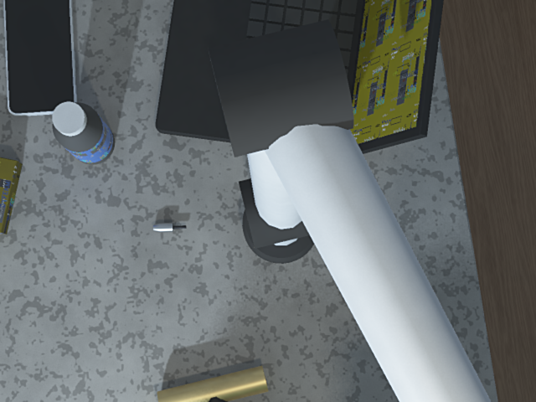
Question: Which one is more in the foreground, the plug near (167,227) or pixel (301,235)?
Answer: Pixel (301,235)

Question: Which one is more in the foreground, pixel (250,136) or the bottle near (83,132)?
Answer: Pixel (250,136)

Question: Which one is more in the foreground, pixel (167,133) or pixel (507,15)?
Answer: Pixel (167,133)

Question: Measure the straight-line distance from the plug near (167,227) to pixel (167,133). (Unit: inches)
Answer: 3.9 inches

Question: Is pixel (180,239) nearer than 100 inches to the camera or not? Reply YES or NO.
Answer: YES

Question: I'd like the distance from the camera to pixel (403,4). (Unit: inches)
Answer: 42.0 inches

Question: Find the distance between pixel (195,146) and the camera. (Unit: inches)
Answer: 46.1 inches

